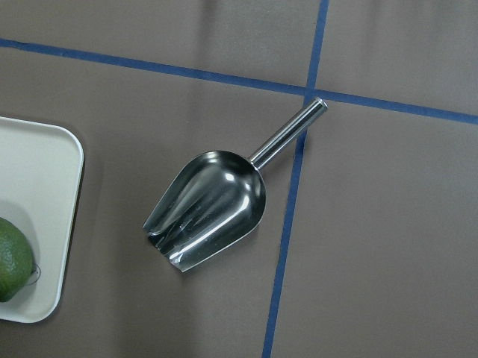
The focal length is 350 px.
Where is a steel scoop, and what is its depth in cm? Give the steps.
Location: (213, 204)
Edges: (162, 254), (318, 98)
Size in pixels = sqrt((318 - 162)**2 + (254 - 98)**2) = 221 px
Actual size ~ 23.7 cm
Distance from the camera = focal length * actual size / size in pixels = 350 * 23.7 / 221 = 37.5 cm
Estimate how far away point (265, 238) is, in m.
0.399
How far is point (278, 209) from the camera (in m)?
0.399
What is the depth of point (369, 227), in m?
0.400
